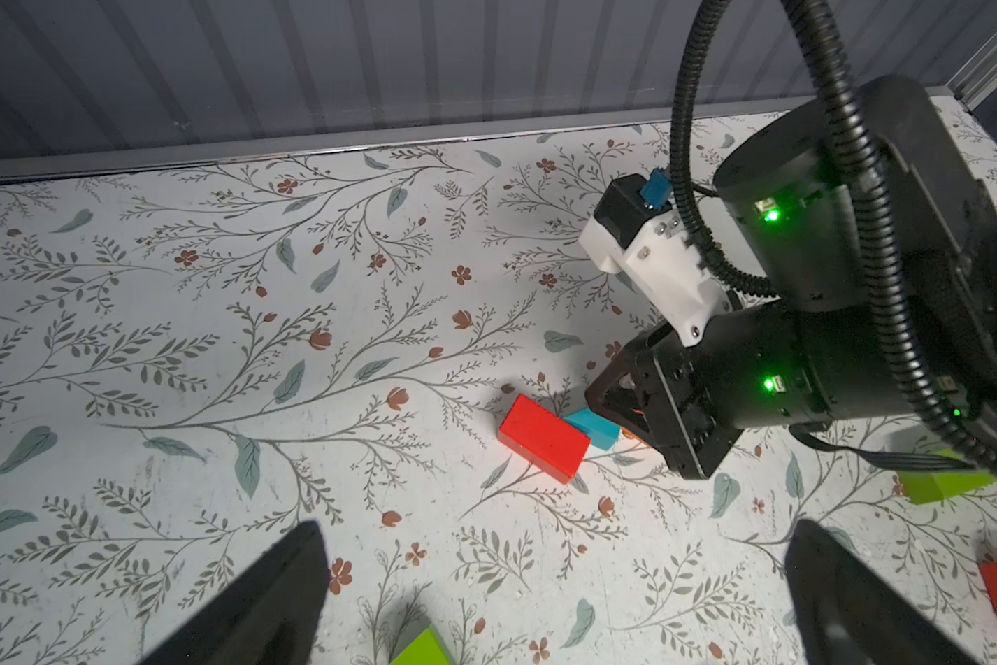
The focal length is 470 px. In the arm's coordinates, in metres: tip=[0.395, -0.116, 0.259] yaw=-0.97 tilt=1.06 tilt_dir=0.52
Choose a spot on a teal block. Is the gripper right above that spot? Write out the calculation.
Teal block: pixel (603, 432)
Spot straight below the gripper: (495, 589)
Error right in the image ~ 0.067 m
Error up in the image ~ 0.086 m
Image right, in the arm's axes = (cos(yaw), sin(yaw)) = (cos(-0.97), sin(-0.97)) = (0.565, -0.825)
Image up, in the arm's axes = (-sin(yaw), cos(yaw)) = (0.825, 0.565)
Move = error right * image right + error up * image up = 0.067 * (0.565, -0.825) + 0.086 * (0.825, 0.565) = (0.109, -0.007) m
Target = tip + move = (0.395, -0.116) + (0.109, -0.007) = (0.504, -0.123) m
Length of the move = sqrt(0.109**2 + (-0.007)**2) = 0.109 m
Lined up (within 0.02 m)? 0.109 >= 0.02, so no
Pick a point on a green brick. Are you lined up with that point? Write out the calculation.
Green brick: pixel (929, 488)
Spot straight below the gripper: (495, 589)
Error right in the image ~ 0.319 m
Error up in the image ~ 0.061 m
Image right, in the arm's axes = (cos(yaw), sin(yaw)) = (cos(-0.97), sin(-0.97)) = (0.565, -0.825)
Image up, in the arm's axes = (-sin(yaw), cos(yaw)) = (0.825, 0.565)
Move = error right * image right + error up * image up = 0.319 * (0.565, -0.825) + 0.061 * (0.825, 0.565) = (0.231, -0.229) m
Target = tip + move = (0.395, -0.116) + (0.231, -0.229) = (0.626, -0.345) m
Length of the move = sqrt(0.231**2 + (-0.229)**2) = 0.325 m
Lined up (within 0.02 m)? 0.325 >= 0.02, so no
